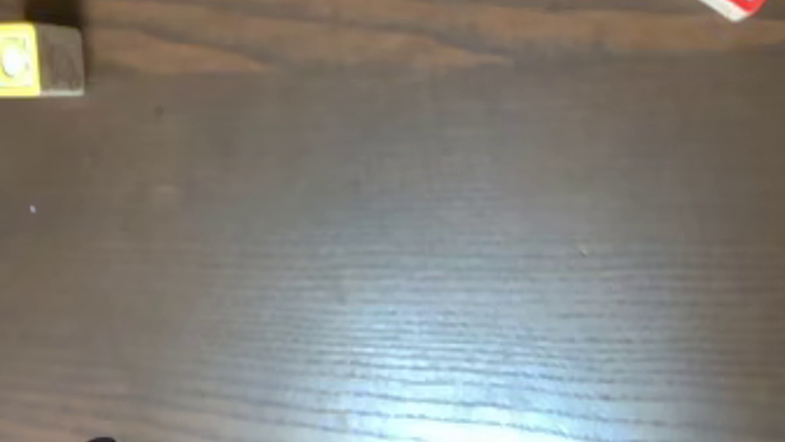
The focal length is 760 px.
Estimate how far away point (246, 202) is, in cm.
34.4
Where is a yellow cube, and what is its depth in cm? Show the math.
Location: (29, 54)
Endpoints: (28, 24), (28, 97)
Size in pixels = 97 - 24 = 73 px
Real size ~ 3.0 cm
Distance from the camera = focal length * real size / size in pixels = 760 * 3.0 / 73 = 31.2 cm
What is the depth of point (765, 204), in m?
0.31
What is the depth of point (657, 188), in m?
0.32
